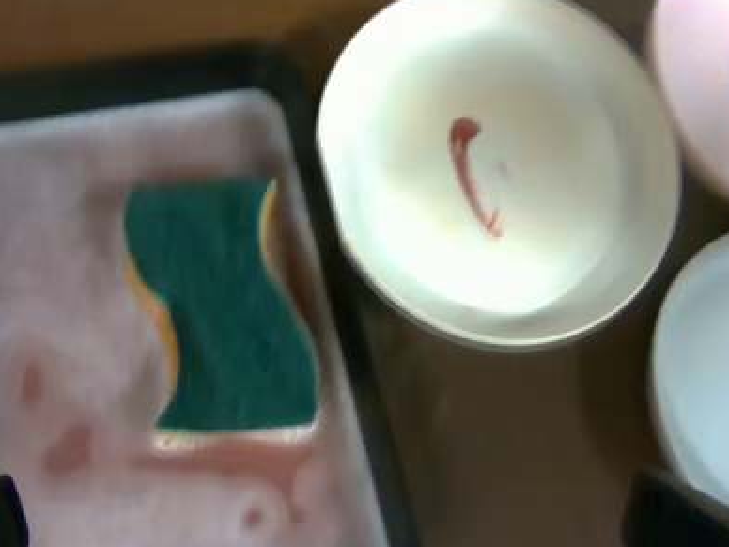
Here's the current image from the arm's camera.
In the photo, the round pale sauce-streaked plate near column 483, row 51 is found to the right of the gripper.
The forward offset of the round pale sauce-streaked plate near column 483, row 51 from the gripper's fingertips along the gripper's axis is 27.9 centimetres.
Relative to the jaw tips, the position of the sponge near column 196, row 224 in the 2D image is higher.
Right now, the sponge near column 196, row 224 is 19.0 centimetres from the gripper tips.
